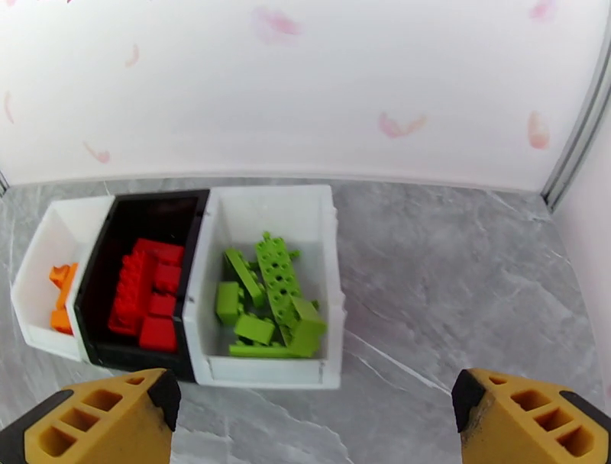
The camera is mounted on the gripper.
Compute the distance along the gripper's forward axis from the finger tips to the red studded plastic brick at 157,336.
about 12.7cm
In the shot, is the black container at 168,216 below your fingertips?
no
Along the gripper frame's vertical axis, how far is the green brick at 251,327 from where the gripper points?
down by 10.9cm
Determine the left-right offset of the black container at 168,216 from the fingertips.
left by 15.9cm
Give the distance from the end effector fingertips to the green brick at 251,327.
about 18.7cm
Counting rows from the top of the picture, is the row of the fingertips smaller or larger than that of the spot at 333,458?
smaller
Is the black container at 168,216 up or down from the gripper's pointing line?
down
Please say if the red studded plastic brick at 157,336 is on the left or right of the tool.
left
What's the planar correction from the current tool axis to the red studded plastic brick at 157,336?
left by 14.4cm, down by 11.6cm
